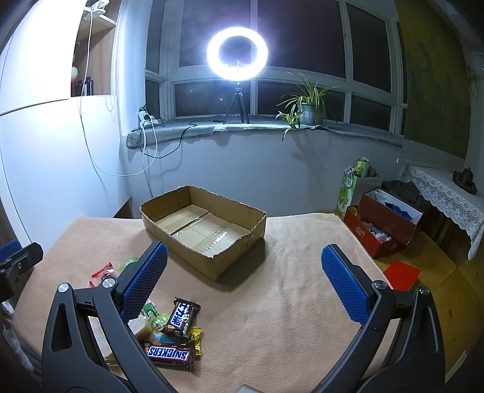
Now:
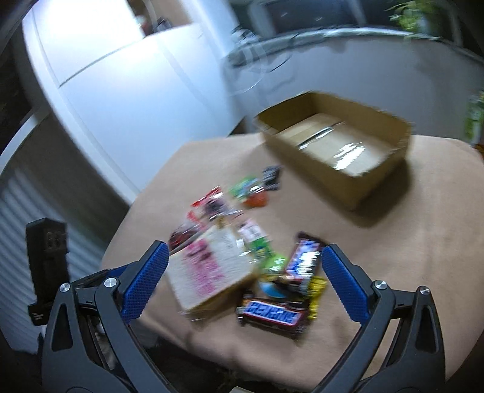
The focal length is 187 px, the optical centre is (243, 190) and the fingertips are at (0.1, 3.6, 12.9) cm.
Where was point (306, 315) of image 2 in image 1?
[194, 353]
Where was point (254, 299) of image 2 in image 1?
[153, 345]
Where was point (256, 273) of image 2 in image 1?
[150, 327]
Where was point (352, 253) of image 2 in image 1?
[218, 311]
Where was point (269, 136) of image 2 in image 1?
[150, 223]
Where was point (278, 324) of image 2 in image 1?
[175, 360]
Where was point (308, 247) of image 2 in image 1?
[184, 307]
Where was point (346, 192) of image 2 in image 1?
[207, 269]
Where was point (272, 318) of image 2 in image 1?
[169, 356]
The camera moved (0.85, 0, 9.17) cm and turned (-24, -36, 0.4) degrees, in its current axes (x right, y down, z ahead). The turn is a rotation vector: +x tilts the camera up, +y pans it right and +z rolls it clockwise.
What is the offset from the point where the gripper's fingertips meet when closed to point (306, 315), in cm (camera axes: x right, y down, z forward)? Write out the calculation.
Same point in image 1: (194, 353)
Lens distortion: too large to triangulate
Depth by eye ≈ 14.1 cm
Right of the camera ≈ 6.0 cm
Down from the camera ≈ 11.8 cm
From the fingertips = (right, down, depth) − fingertips = (6.0, 11.8, 14.1) − (0.1, 3.6, 12.9) = (5.9, 8.2, 1.2) cm
Would closing now pinch that exact spot? no
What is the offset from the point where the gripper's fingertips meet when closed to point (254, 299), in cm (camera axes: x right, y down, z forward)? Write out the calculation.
Same point in image 1: (153, 345)
Lens distortion: too large to triangulate
Depth by eye ≈ 17.2 cm
Right of the camera ≈ 1.2 cm
Down from the camera ≈ 11.4 cm
From the fingertips = (right, down, depth) − fingertips = (1.2, 11.4, 17.2) − (0.1, 3.6, 12.9) = (1.1, 7.8, 4.3) cm
Would closing now pinch that exact spot? no
